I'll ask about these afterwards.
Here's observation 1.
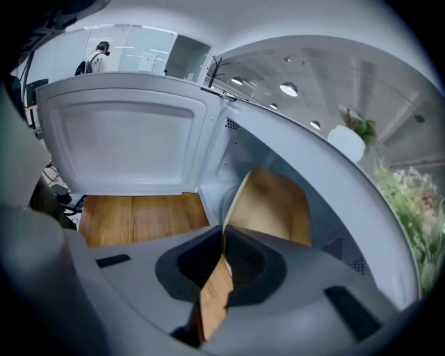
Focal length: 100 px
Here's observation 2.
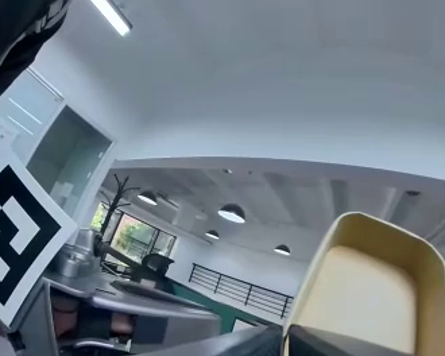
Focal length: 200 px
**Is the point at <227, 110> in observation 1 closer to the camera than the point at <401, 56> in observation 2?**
yep

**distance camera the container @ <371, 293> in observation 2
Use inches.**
4.4 inches

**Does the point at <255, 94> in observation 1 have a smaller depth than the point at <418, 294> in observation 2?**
nope

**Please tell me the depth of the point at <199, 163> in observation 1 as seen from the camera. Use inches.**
8.9 inches

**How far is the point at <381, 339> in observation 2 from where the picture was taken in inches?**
3.4 inches

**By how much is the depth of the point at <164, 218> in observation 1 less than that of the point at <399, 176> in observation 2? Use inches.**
34.0 inches

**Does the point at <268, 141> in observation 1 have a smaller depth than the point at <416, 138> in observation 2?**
yep

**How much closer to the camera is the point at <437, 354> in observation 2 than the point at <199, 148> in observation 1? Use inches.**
5.8 inches

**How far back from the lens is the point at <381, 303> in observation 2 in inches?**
4.1 inches

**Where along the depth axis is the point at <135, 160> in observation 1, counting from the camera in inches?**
6.5 inches

